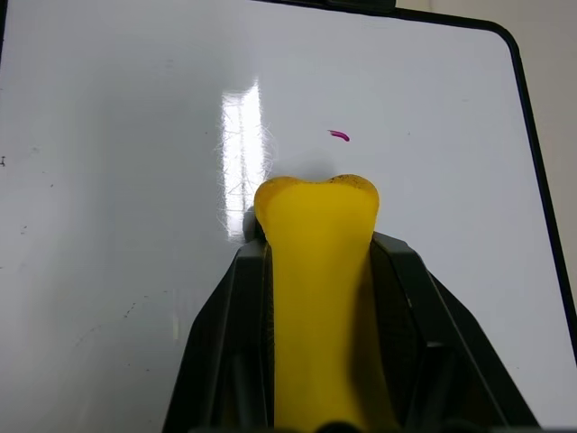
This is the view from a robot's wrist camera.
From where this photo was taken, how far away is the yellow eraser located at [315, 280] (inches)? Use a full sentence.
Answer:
The yellow eraser located at [315, 280] has a depth from the camera of 3.4 inches.
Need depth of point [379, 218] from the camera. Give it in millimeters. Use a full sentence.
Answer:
Along the camera's viewing axis, point [379, 218] is 114 millimeters out.
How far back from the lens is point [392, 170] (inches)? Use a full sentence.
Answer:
The range from the camera to point [392, 170] is 4.7 inches.
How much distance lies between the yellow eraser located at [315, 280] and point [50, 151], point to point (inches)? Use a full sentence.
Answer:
A straight line from the yellow eraser located at [315, 280] to point [50, 151] would be 3.2 inches long.
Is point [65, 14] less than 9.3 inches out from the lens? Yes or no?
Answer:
yes
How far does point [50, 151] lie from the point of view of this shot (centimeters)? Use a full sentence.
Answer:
The estimated depth of point [50, 151] from the camera is 9.9 centimeters.
